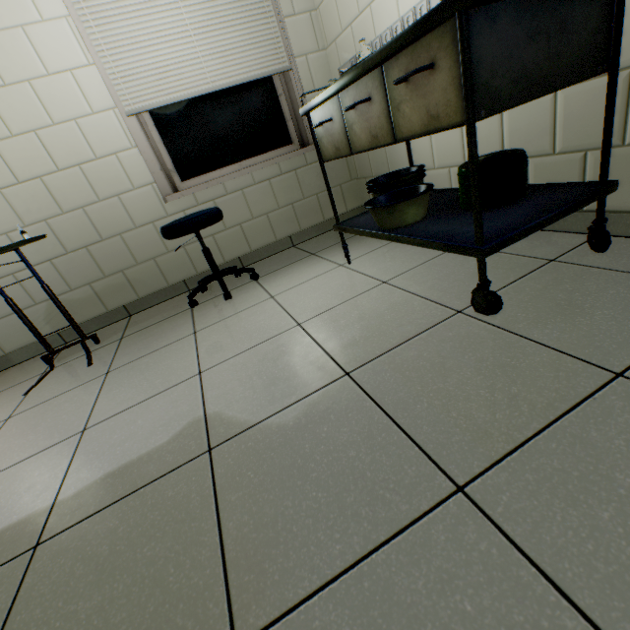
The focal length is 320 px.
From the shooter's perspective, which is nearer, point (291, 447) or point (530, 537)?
point (530, 537)

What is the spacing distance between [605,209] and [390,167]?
1474 millimetres

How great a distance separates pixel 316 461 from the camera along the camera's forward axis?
32.3 inches

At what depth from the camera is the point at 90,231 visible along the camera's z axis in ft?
7.63

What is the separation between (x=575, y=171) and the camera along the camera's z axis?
4.47 feet

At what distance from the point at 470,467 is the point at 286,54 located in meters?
2.96

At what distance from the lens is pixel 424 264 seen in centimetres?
168

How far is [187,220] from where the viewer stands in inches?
77.5

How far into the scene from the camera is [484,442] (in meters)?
0.72

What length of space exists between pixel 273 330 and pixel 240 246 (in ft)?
4.76

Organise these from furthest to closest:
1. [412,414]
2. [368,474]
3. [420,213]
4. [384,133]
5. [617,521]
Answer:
[420,213], [384,133], [412,414], [368,474], [617,521]

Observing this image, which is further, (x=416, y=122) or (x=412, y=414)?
(x=416, y=122)

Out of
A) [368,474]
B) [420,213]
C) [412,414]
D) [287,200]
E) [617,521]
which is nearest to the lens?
[617,521]

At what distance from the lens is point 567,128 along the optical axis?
1319 millimetres

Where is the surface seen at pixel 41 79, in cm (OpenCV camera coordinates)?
(-172, -148, 198)

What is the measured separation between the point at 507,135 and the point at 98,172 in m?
2.58

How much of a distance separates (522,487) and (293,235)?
2.58 metres

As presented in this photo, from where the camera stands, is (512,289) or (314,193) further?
(314,193)

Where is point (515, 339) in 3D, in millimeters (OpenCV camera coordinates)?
(624, 75, 982)

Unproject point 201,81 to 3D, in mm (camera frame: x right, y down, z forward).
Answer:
(-815, -1676, 2258)

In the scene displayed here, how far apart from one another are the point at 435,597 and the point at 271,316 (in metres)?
1.35

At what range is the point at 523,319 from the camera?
1050 millimetres

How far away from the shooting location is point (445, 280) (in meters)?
1.45
